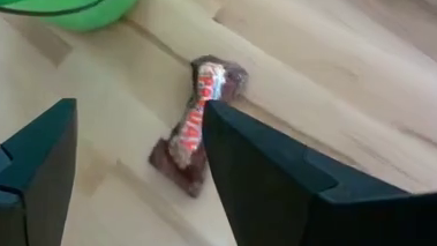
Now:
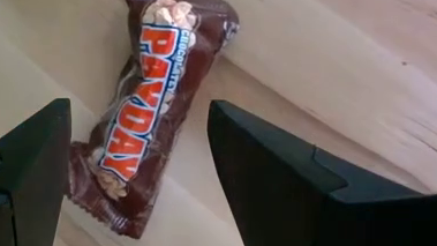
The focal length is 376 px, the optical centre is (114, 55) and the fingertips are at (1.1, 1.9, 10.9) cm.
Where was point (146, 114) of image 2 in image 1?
[200, 116]
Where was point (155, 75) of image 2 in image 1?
[205, 96]
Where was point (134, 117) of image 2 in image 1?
[195, 117]
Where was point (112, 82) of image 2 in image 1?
[180, 109]
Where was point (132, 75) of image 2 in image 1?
[193, 99]
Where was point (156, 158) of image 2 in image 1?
[206, 142]
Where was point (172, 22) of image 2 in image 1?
[213, 73]
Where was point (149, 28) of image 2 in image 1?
[202, 75]
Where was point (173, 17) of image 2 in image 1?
[214, 71]
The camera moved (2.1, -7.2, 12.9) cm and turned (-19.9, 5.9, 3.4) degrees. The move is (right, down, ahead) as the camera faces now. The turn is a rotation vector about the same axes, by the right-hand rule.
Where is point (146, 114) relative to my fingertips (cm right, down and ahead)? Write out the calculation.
Same point in image 1: (200, 116)
Lens distortion: small
Corrected for the turn = (200, 116) rotated by (19.9, -5.9, -3.4) degrees = (160, -20)
Shift in y = -20 - 114 = -134 px
Pixels from centre = -20 - 55 = -75 px
Depth = (focal length * move down - pixels from centre * move ahead) / shift = (376 * (-7.2) - (-75) * 12.9) / (-134) = (-2707.2 - (-967.5)) / (-134) = -1739.7 / (-134) = 13.0 cm
Right of the camera = (x - centre x) * depth / focal length = (146 - 114) * 13.0 / 376 = 1.1 cm
Down from the camera = (y - centre y) * depth / focal length = (114 - 55) * 13.0 / 376 = 2.0 cm
From the fingertips = (right, down, depth) - fingertips = (1.1, 2.0, 13.0) - (1.1, 1.9, 10.9) = (0.0, 0.1, 2.1) cm
If I closed now, would that point be between the fingertips? no
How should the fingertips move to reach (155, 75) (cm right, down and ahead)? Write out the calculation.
Same point in image 1: (205, 96)
Lens distortion: small
Corrected for the turn = (205, 96) rotated by (19.9, -5.9, -3.4) degrees = (165, -40)
Shift in y = -40 - 75 = -115 px
Pixels from centre = -40 - 55 = -95 px
Depth = (focal length * move down - pixels from centre * move ahead) / shift = (376 * (-7.2) - (-95) * 12.9) / (-115) = (-2707.2 - (-1225.5)) / (-115) = -1481.7 / (-115) = 12.9 cm
Right of the camera = (x - centre x) * depth / focal length = (155 - 114) * 12.9 / 376 = 1.4 cm
Down from the camera = (y - centre y) * depth / focal length = (75 - 55) * 12.9 / 376 = 0.7 cm
From the fingertips = (right, down, depth) - fingertips = (1.4, 0.7, 12.9) - (1.1, 1.9, 10.9) = (0.3, -1.2, 2.0) cm
If I closed now, would that point be between the fingertips? no
